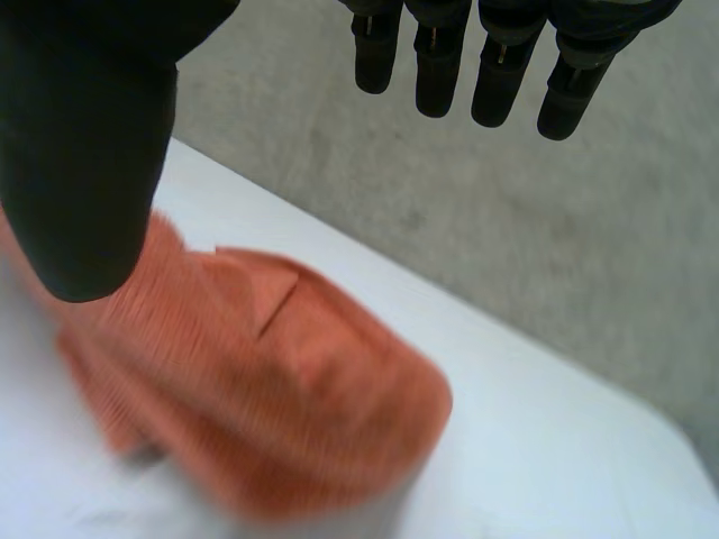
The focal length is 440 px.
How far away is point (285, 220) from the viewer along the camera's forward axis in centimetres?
63.2

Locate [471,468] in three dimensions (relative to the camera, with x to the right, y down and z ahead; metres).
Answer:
(0.087, 0.152, 0.330)

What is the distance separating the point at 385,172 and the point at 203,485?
49.9 cm

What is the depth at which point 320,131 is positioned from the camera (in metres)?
0.67

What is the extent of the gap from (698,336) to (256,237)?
562 mm

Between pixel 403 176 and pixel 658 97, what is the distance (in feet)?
1.04

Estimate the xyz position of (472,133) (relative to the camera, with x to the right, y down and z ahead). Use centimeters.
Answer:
(15.6, -17.7, 58.9)

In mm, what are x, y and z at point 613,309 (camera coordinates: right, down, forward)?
(339, 57, 577)

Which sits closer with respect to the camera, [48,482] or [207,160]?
[48,482]

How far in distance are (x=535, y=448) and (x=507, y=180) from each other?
1.124 ft

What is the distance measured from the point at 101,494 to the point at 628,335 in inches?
23.86

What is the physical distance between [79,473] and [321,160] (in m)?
0.54

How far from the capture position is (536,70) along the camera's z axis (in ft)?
1.78

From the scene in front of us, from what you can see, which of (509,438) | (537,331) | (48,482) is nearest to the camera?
(48,482)

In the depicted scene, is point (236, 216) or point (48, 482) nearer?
point (48, 482)

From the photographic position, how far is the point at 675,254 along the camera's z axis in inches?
21.16

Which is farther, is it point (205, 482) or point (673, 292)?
point (673, 292)

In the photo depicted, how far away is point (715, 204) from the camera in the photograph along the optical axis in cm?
51.1

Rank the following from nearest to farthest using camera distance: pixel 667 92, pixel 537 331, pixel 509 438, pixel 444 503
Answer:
pixel 444 503
pixel 509 438
pixel 667 92
pixel 537 331

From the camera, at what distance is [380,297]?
536 mm

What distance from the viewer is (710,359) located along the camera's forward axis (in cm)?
55.1

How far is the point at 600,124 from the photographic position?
1.750ft

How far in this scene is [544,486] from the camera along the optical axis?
34.8 centimetres
